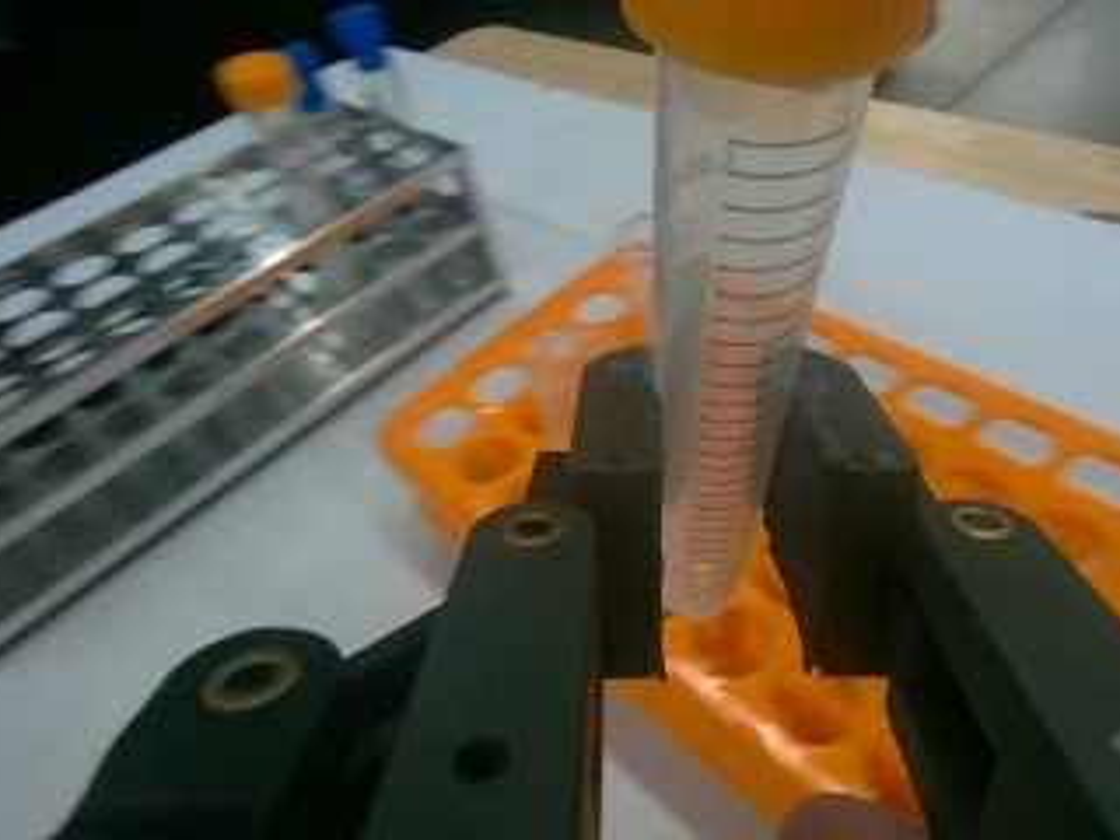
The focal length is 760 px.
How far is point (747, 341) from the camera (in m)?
0.077
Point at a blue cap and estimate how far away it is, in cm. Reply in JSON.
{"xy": [299, 50], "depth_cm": 26.2}
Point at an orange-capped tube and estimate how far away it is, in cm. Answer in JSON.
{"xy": [768, 64], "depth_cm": 5.4}
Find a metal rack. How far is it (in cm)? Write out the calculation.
Position in the image: (246, 341)
Endpoints: (79, 231), (247, 468)
Size in the image = √((247 − 79)² + (468 − 231)²) = 291 px
Physical size ≈ 11.6 cm
Distance = focal length × physical size ÷ size in the image = 760 × 11.6 ÷ 291 = 30.3 cm
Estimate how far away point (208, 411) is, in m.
0.270
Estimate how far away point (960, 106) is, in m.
1.762
